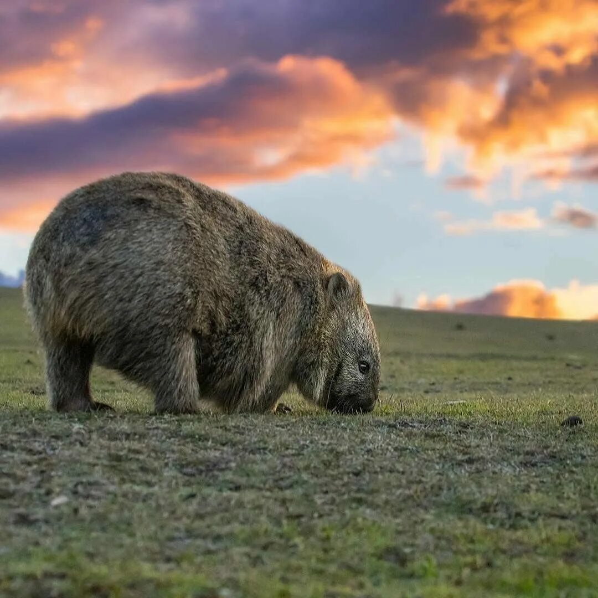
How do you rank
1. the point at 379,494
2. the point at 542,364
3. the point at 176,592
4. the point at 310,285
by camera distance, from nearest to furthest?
the point at 176,592 < the point at 379,494 < the point at 310,285 < the point at 542,364

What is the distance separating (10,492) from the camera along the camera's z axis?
215 inches

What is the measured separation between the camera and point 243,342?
29.0 ft

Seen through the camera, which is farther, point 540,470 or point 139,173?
point 139,173

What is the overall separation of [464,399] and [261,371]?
529 centimetres

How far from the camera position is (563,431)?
8547 millimetres

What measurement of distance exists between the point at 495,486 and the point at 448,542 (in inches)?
49.3

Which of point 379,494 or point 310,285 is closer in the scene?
point 379,494

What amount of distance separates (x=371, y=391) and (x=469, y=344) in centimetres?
2215

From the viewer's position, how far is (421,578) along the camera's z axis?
14.7 feet

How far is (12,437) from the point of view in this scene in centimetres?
681

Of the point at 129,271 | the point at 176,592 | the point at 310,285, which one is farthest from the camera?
the point at 310,285

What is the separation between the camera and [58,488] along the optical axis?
18.3ft

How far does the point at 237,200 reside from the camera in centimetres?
970

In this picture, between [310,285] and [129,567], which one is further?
[310,285]

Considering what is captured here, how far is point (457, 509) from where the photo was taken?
565cm

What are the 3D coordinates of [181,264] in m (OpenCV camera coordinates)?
(-1.04, -0.31, 8.13)

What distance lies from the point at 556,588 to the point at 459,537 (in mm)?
726

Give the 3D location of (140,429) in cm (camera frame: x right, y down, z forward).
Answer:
(-125, 103, 721)

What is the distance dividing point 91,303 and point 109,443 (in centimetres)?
163

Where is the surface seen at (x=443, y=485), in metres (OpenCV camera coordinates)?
(0.96, 1.23, 6.09)

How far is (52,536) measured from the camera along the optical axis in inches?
187

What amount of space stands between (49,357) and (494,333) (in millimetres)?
29995
